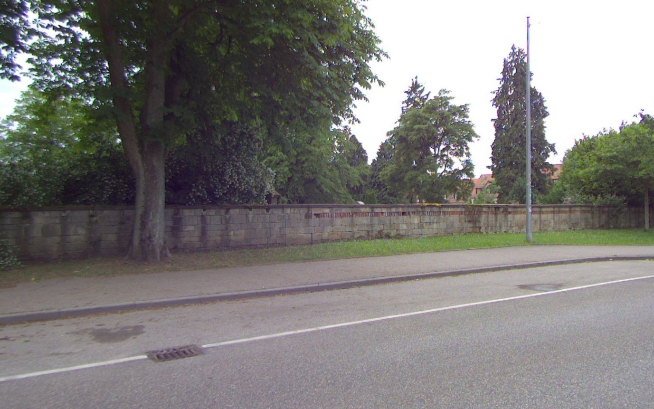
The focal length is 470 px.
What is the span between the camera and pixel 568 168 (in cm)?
3040

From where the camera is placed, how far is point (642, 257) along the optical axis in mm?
13396

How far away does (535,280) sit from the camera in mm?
9480

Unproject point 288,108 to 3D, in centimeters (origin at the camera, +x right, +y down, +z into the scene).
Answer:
(-118, -287, 1445)

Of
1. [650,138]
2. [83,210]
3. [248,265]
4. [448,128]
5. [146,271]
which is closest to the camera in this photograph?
[146,271]

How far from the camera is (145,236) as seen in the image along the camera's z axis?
11.6 metres

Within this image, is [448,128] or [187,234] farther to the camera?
[448,128]

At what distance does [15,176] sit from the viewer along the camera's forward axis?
11933 millimetres

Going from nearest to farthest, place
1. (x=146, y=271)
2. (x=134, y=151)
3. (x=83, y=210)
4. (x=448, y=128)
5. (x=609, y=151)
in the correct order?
(x=146, y=271) → (x=134, y=151) → (x=83, y=210) → (x=609, y=151) → (x=448, y=128)

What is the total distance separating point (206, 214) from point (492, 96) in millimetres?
48527

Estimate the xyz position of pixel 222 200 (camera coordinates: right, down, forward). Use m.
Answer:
(-3.37, -0.14, 15.23)

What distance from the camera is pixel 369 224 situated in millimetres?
17376

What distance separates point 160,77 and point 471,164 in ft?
170

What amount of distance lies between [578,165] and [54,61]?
1150 inches

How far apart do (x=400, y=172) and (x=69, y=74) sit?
4357cm

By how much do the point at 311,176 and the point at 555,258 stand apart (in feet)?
109

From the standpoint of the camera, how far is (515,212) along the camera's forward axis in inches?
862

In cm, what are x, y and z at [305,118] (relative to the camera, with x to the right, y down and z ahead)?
(-54, -207, 1177)

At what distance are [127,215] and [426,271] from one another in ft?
27.2

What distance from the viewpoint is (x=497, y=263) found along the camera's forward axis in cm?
1169

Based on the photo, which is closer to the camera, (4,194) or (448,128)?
(4,194)

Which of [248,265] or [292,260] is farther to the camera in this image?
[292,260]

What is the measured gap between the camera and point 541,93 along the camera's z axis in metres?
53.1
